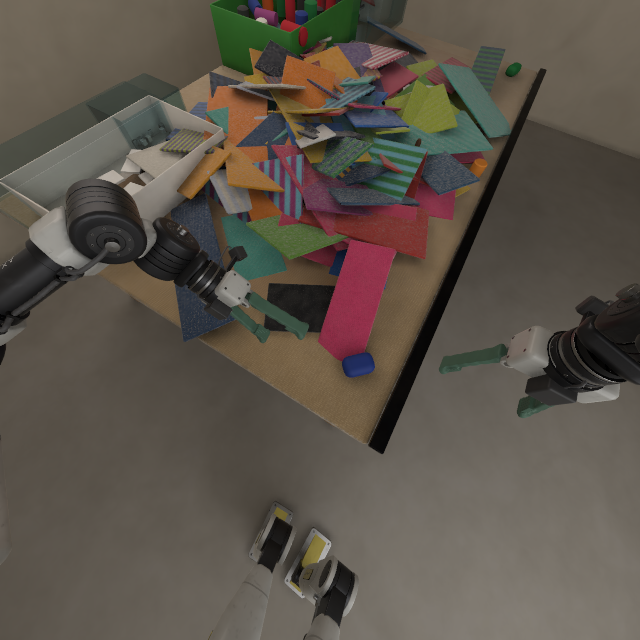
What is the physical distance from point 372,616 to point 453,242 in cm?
156.5

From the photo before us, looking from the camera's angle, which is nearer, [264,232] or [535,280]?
[264,232]

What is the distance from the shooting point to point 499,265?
188.7 cm

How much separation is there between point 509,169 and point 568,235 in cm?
81.3

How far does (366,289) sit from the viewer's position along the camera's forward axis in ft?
2.537

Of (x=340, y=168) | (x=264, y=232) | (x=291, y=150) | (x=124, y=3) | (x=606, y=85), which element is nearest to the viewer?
(x=264, y=232)

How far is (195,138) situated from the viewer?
39.78 inches

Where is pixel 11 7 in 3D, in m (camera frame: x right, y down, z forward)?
(-1.489, -1.509, 1.235)

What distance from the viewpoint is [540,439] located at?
4.592 ft

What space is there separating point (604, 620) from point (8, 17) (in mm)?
3899

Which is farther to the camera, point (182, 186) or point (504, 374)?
point (504, 374)

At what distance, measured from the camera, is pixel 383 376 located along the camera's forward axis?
2.438 feet

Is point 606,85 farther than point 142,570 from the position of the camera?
Yes

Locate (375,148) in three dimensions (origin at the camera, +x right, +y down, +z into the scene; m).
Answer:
(0.229, -0.709, 1.057)

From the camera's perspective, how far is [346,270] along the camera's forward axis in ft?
2.609

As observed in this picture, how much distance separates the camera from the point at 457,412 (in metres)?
1.434

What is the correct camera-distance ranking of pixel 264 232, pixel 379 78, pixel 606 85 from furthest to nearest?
pixel 606 85 > pixel 379 78 > pixel 264 232

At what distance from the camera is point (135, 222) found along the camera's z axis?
1.048 ft

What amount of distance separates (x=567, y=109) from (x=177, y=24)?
3.553 meters

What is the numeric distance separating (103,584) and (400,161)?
6.944 ft

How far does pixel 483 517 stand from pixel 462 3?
4.079 m

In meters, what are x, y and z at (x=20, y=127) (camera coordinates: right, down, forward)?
(-1.689, -1.085, 1.442)

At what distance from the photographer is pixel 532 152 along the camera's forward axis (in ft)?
8.184
